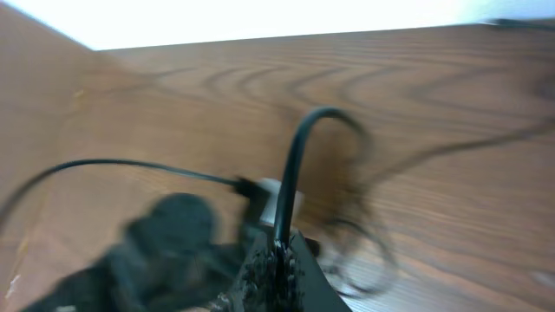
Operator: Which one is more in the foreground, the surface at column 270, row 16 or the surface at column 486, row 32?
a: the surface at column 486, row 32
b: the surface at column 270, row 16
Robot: a
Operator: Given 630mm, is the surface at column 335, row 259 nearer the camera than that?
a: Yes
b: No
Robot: a
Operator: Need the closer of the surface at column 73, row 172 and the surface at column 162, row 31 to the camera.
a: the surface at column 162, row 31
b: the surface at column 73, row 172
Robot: a
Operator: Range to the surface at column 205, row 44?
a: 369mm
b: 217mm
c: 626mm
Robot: c
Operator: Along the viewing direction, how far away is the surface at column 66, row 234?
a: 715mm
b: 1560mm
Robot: a
